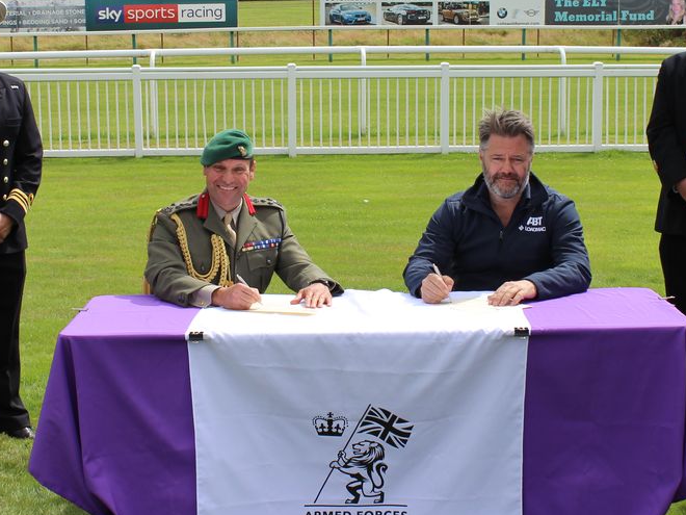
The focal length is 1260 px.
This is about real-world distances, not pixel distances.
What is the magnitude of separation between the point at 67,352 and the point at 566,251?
1.95 meters

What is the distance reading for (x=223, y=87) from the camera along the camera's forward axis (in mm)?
14518

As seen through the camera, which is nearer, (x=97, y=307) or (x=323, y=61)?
(x=97, y=307)

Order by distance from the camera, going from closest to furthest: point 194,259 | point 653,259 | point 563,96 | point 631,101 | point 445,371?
1. point 445,371
2. point 194,259
3. point 653,259
4. point 563,96
5. point 631,101

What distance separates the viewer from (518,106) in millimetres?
16293

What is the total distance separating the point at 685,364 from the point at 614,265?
4.75 m

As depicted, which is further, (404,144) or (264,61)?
(264,61)

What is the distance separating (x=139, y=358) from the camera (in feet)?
13.9

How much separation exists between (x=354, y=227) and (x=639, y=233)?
90.0 inches

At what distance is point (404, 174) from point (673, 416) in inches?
359

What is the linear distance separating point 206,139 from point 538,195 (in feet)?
33.7

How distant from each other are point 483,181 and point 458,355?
105 cm

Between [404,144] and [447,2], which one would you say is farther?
[447,2]

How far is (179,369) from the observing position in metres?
4.22

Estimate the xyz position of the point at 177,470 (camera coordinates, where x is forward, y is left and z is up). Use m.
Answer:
(4.27, 0.56, -0.72)

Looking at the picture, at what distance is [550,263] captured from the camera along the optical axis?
5.03 m

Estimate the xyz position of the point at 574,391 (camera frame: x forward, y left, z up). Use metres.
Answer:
(4.23, -0.77, -0.45)

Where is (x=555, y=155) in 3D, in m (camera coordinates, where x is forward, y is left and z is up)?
(14.32, -2.41, 1.16)

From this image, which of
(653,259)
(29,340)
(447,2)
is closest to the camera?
(29,340)

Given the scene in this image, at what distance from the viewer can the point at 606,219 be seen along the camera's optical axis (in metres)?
10.6

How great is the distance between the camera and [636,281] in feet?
27.7

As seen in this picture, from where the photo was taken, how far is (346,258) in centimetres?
919

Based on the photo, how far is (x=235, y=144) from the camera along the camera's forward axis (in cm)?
488
